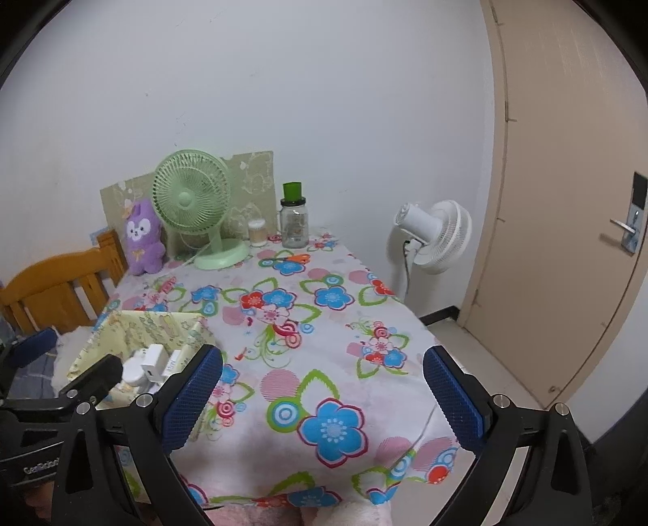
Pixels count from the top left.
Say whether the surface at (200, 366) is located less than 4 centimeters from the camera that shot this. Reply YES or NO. NO
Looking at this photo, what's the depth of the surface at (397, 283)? around 113.4 centimeters
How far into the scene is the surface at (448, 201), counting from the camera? around 79.8 centimeters
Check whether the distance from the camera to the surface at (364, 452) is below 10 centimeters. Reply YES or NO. NO
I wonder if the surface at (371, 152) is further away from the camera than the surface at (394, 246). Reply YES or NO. NO
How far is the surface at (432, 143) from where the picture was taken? around 82.7 centimeters
